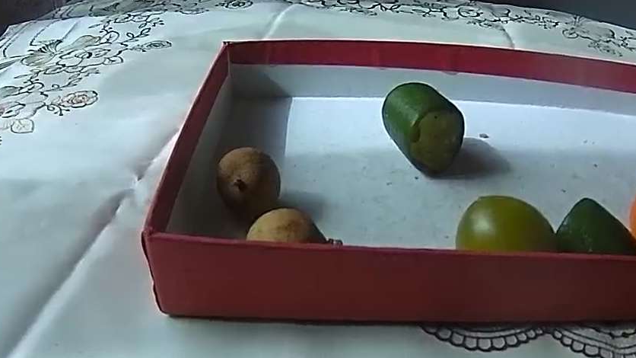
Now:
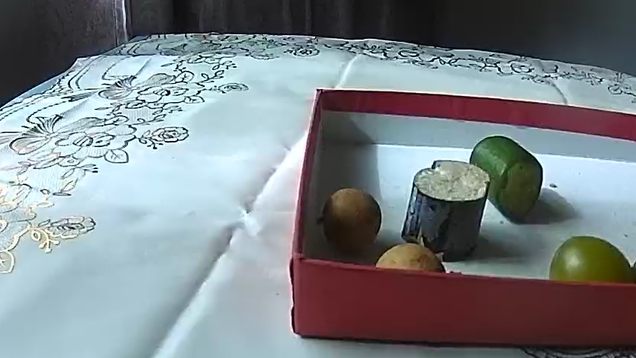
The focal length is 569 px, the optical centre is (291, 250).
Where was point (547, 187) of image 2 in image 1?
[474, 138]
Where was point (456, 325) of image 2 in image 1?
[336, 302]
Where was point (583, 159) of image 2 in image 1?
[523, 106]
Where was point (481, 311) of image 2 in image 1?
[363, 286]
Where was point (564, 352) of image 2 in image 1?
[472, 330]
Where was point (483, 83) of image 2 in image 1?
[421, 28]
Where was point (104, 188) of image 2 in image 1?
[3, 161]
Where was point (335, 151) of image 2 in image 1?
[245, 107]
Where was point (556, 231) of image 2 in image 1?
[477, 186]
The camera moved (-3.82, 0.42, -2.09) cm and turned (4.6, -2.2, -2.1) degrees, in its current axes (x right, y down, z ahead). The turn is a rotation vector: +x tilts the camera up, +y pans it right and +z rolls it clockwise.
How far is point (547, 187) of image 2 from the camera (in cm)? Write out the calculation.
In image 1: (474, 138)
Lens distortion: too large to triangulate
Depth ≈ 30.1 cm
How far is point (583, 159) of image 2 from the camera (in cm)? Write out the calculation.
In image 1: (523, 106)
Lens distortion: too large to triangulate
Depth ≈ 33.4 cm
